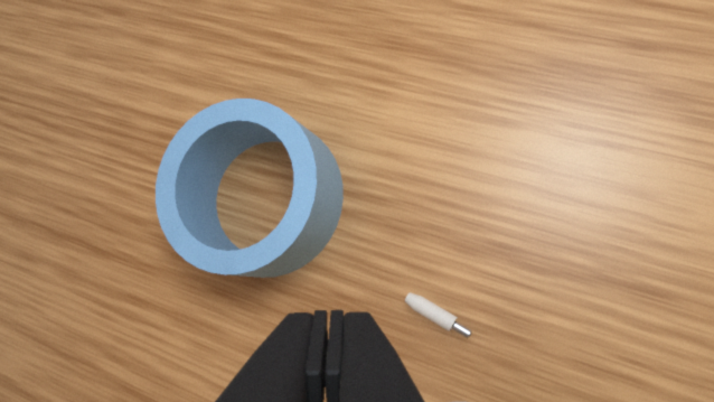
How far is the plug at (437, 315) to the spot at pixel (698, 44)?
208 mm
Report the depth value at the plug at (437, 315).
325 mm
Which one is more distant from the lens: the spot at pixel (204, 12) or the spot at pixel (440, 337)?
the spot at pixel (204, 12)
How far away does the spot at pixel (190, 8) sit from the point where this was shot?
419 mm
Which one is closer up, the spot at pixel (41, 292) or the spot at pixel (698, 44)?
the spot at pixel (698, 44)
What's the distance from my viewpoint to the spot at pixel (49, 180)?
430 mm
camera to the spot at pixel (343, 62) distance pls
377 mm
